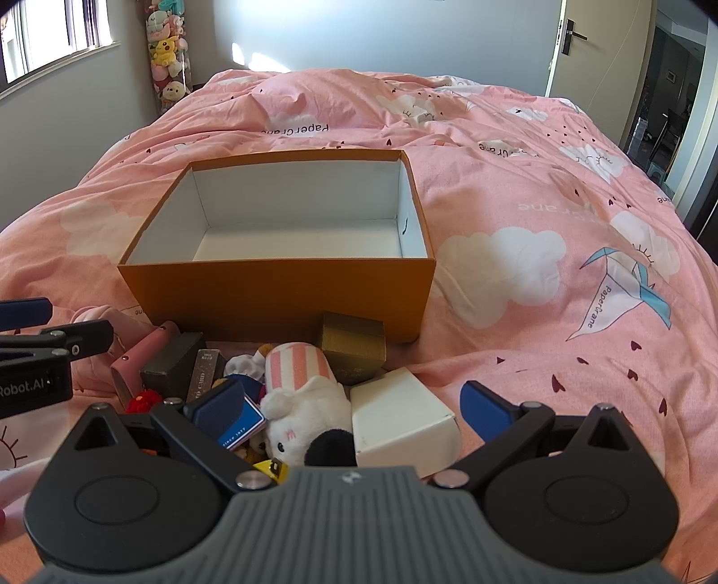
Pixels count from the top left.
Okay, so there's the orange cardboard box at column 252, row 246. Is the tan small box at column 352, row 343 farther from the camera than that, or closer?
A. closer B. farther
A

Up or down in the image: which way must the orange cardboard box at column 252, row 246 move to reach the tan small box at column 352, row 343?
A. down B. up
A

Is the tan small box at column 352, row 343 too wide for the fingers, given they open to 0.1 m?
A. Yes B. No
B

